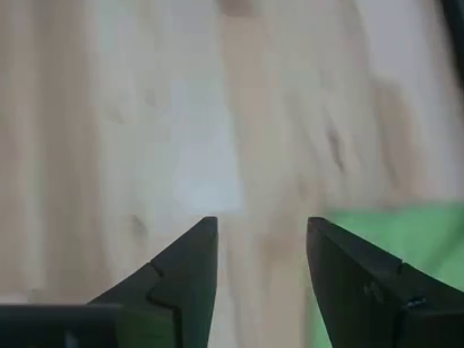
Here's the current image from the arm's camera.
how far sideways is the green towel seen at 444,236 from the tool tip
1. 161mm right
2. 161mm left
1.

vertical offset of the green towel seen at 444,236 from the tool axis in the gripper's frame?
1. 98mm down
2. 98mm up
1.

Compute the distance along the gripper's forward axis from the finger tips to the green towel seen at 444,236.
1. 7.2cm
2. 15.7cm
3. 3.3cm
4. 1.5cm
2.

